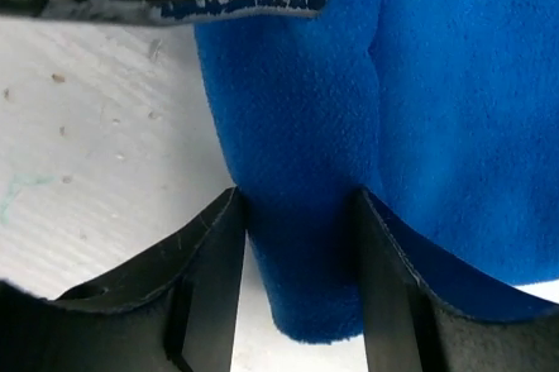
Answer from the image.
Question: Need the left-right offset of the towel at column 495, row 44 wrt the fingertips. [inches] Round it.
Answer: right 2 inches

